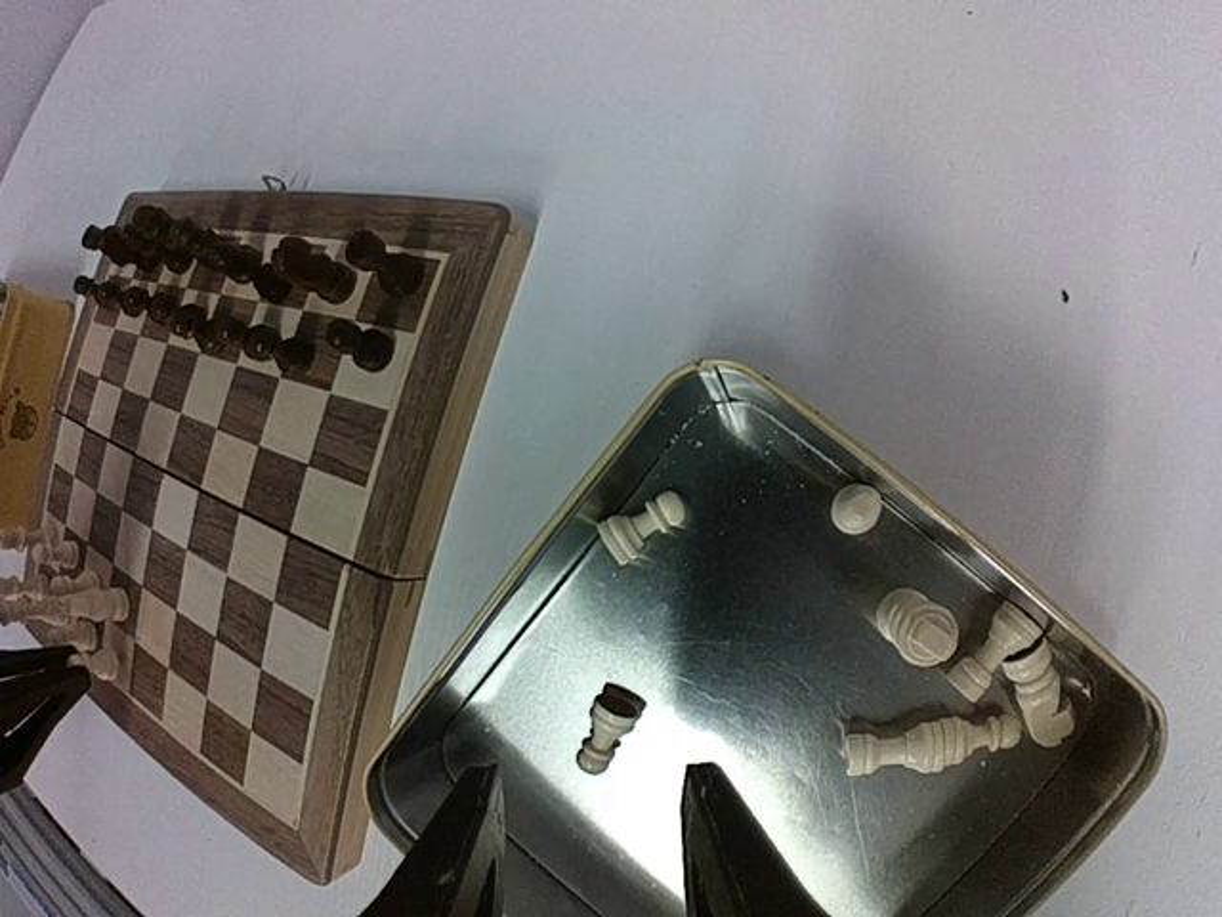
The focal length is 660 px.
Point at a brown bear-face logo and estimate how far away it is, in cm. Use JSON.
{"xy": [23, 428], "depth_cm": 33.2}
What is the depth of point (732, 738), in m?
0.21
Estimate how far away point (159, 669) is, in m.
0.26
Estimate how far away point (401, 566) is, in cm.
22.8
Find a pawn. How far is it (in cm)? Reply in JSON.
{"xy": [625, 533], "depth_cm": 21.0}
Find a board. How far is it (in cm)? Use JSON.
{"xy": [260, 507], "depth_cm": 24.6}
